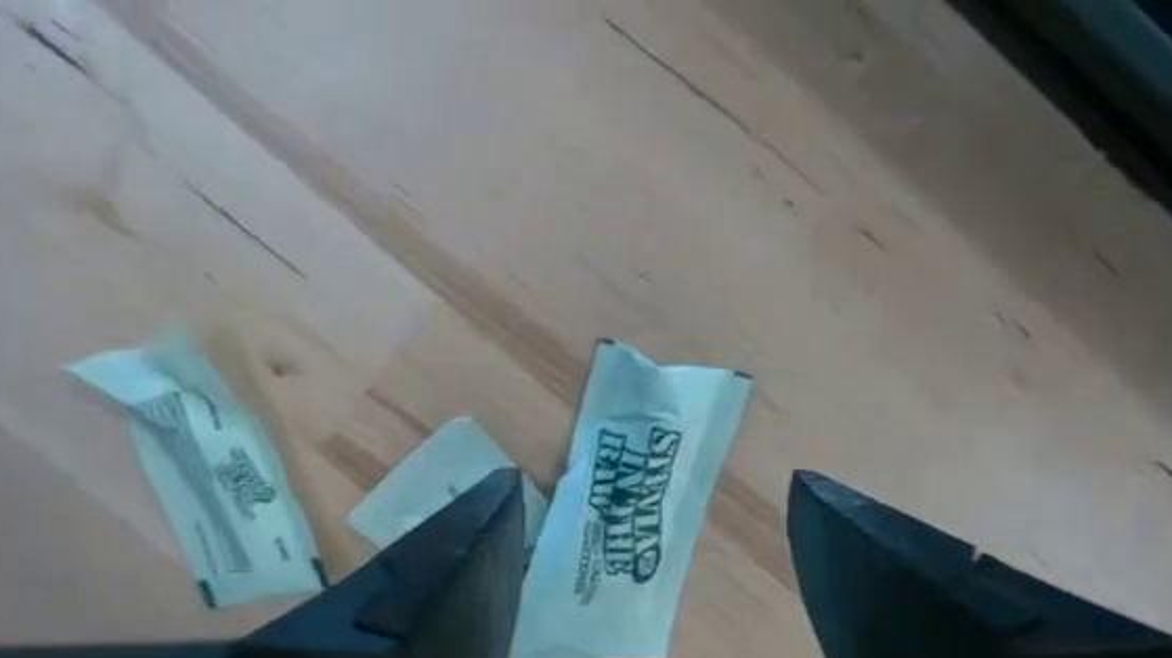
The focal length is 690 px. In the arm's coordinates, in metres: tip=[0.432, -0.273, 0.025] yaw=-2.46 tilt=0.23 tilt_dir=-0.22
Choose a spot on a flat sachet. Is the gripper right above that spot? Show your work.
Flat sachet: pixel (632, 503)
Going straight down, the gripper lands at: (673, 448)
Offset right in the image ≈ -0.008 m
Offset up in the image ≈ -0.012 m
Image right, in the arm's axes = (cos(yaw), sin(yaw)) = (cos(-2.46), sin(-2.46)) = (-0.777, -0.630)
Image up, in the arm's axes = (-sin(yaw), cos(yaw)) = (0.630, -0.777)
Move = offset right * image right + offset up * image up = -0.008 * (-0.777, -0.630) + (-0.012) * (0.630, -0.777) = (-0.001, 0.014) m
Target = tip + move = (0.432, -0.273) + (-0.001, 0.014) = (0.431, -0.259) m
Distance to move = sqrt((-0.001)^2 + 0.014^2) = 0.014 m
Lined up (within 0.02 m)? 0.014 < 0.02, so yes
